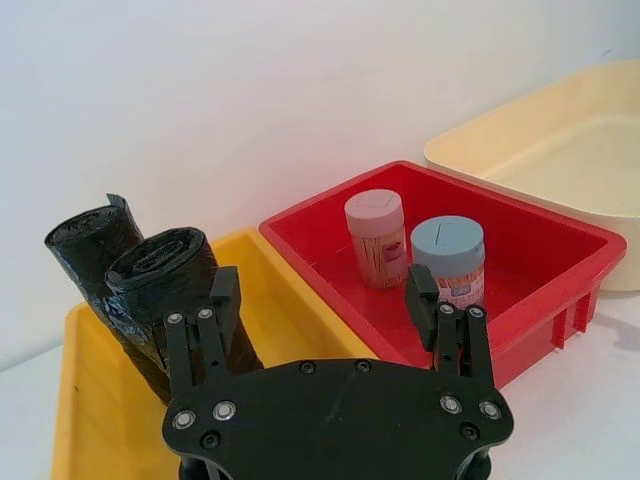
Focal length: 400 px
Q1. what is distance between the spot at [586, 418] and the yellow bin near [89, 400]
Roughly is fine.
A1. 35 centimeters

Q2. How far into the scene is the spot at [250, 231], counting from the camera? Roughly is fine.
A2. 40 centimeters

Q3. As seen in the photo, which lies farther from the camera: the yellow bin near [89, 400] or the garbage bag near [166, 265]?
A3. the yellow bin

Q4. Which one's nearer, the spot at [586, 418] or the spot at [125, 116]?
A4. the spot at [586, 418]

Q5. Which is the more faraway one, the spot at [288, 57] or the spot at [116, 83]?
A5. the spot at [288, 57]

